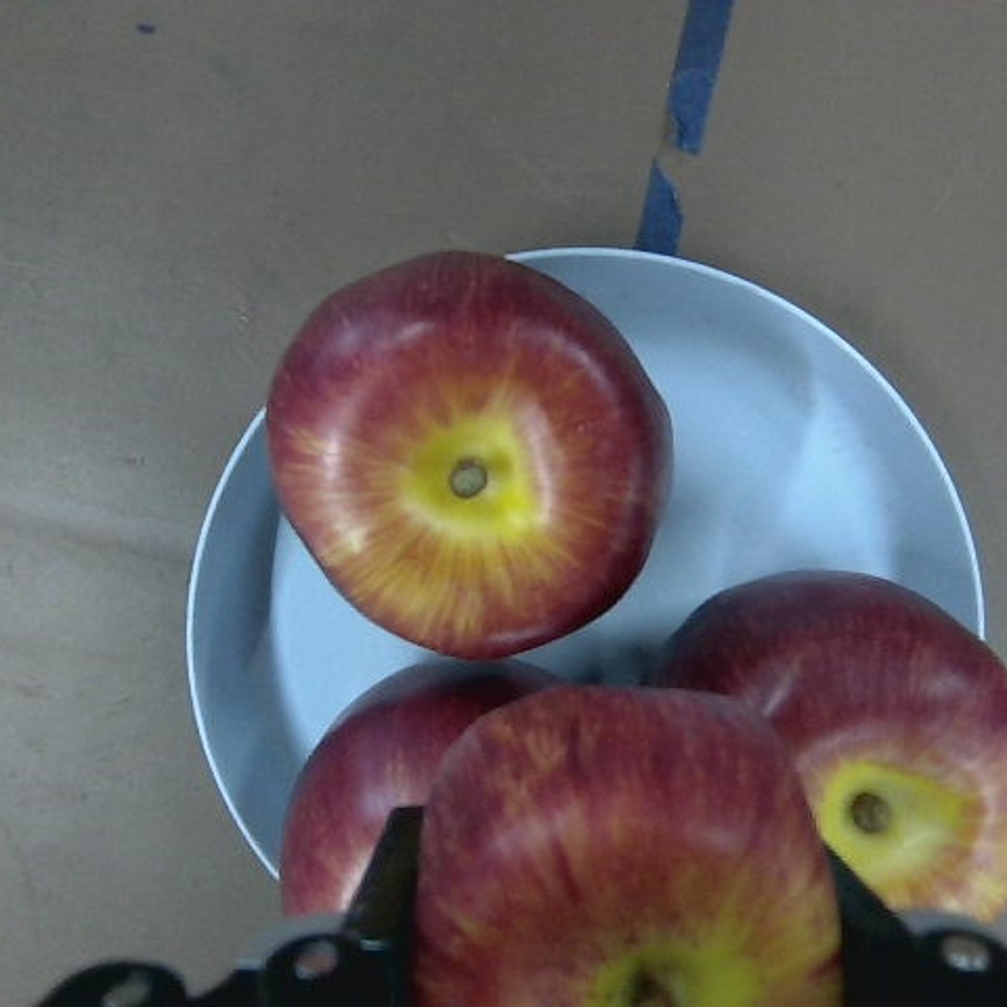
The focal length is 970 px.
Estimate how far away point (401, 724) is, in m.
0.19
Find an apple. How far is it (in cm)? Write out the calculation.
Position in the image: (468, 429)
Edge pixels: (367, 275), (573, 629)
Span in the image = √((573 - 367)² + (629 - 275)²) = 410 px
True span ≈ 7.2 cm
Distance from the camera = focal length × true span / span in the image = 970 × 7.2 / 410 = 17.0 cm
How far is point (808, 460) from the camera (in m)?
0.23
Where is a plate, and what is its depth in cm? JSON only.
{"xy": [808, 466], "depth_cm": 22.8}
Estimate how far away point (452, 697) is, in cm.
19.7
